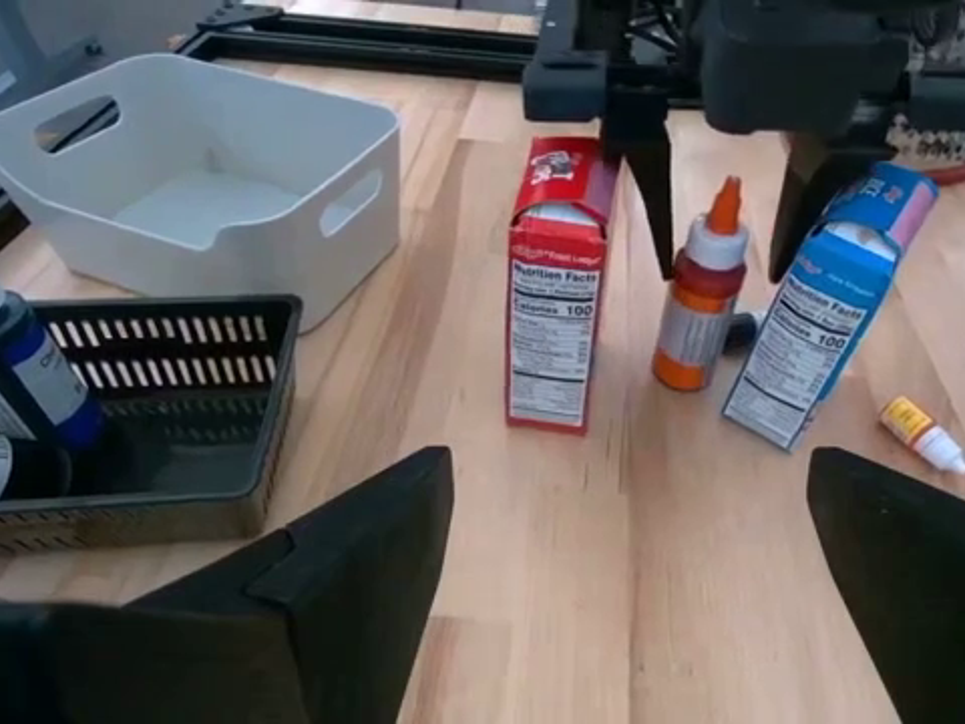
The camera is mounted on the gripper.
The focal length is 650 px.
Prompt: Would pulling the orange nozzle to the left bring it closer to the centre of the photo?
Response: yes

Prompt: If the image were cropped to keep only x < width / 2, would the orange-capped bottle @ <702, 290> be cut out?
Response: yes

